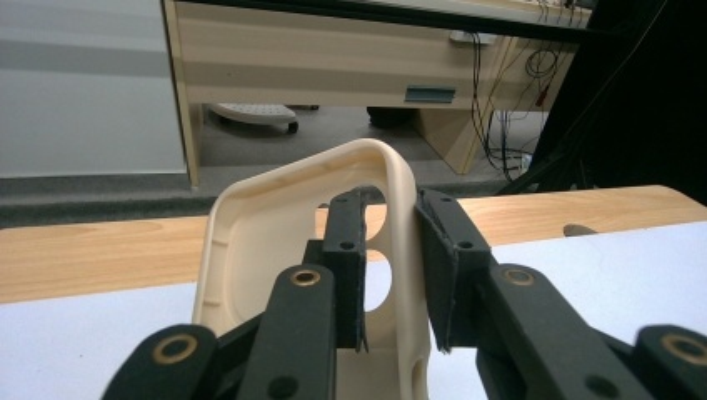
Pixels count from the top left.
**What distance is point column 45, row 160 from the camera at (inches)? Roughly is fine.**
46 in.

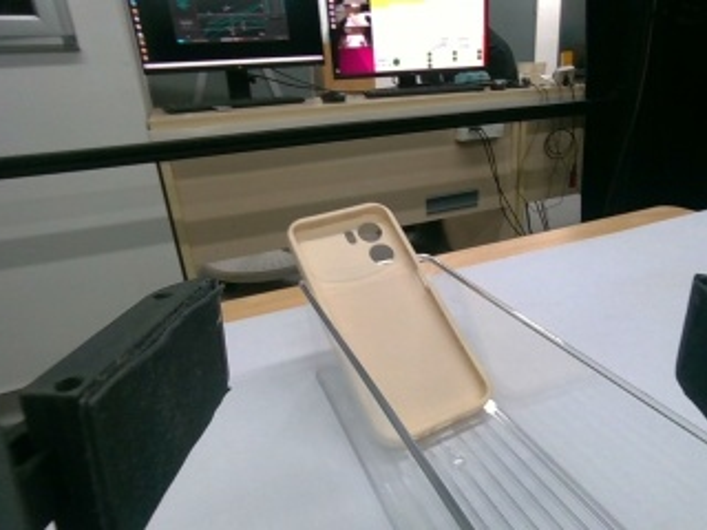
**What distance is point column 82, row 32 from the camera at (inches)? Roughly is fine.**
47 in.

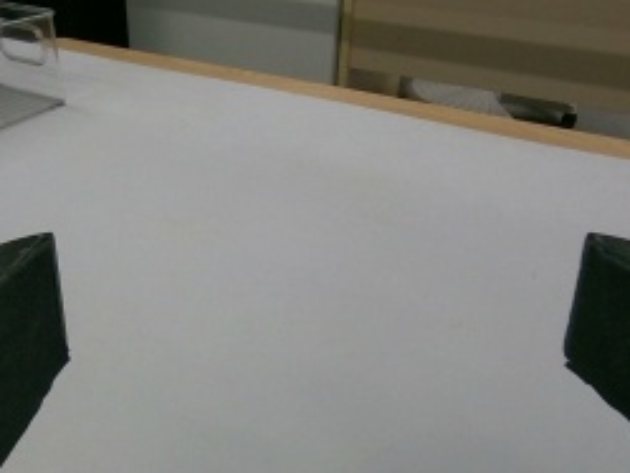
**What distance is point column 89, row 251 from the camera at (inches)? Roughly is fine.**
11 in.

